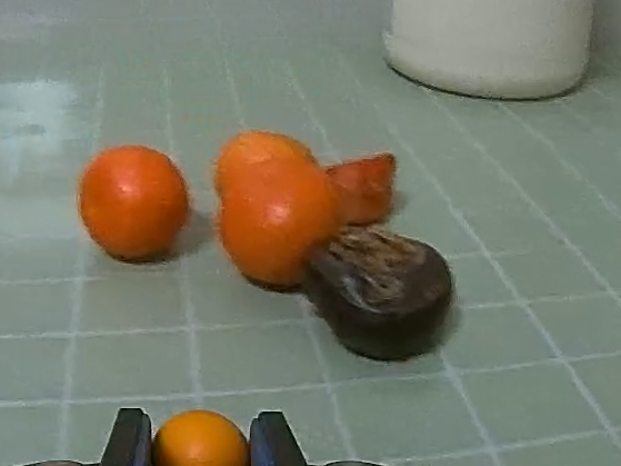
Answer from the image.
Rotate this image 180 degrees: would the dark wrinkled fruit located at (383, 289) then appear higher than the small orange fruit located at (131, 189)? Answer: yes
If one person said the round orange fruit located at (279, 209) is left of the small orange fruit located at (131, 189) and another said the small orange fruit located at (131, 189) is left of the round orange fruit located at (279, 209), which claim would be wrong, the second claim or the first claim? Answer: the first claim
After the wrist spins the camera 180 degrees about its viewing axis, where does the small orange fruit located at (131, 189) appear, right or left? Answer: right
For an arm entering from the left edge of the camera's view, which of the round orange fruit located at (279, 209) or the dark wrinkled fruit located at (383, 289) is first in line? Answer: the round orange fruit
